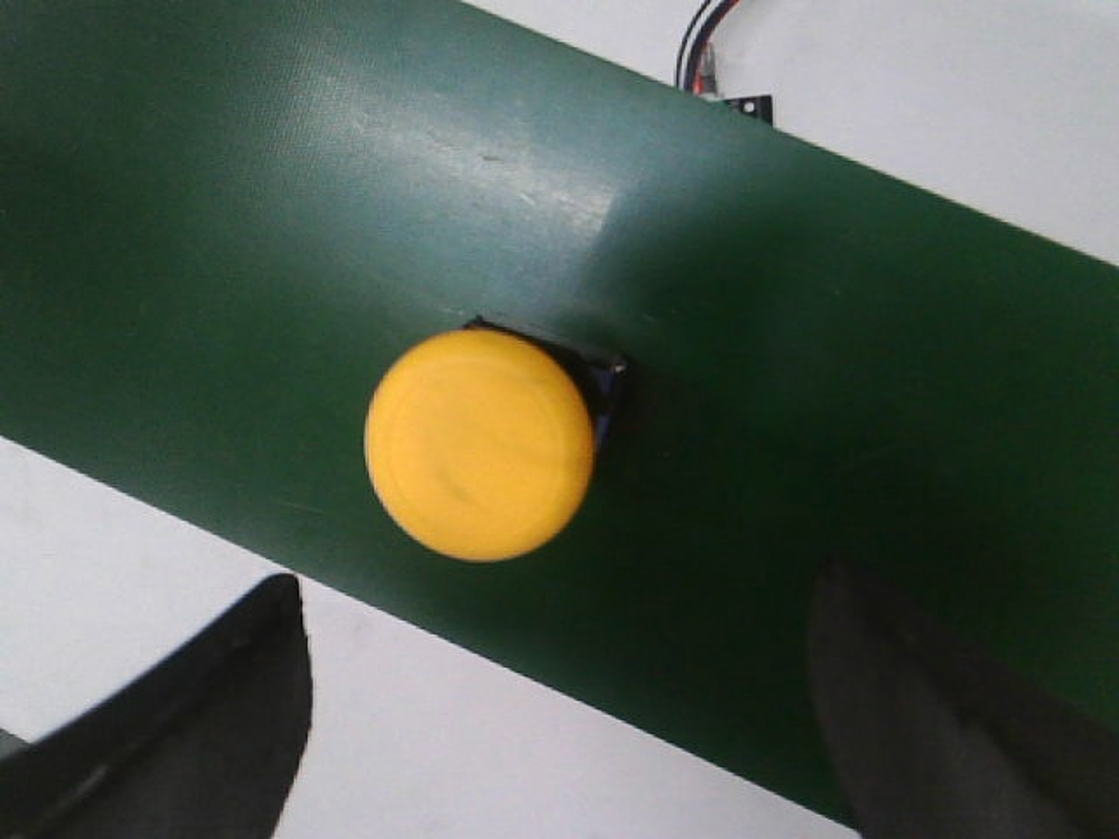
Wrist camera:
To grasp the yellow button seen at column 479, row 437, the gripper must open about 0.038 m.
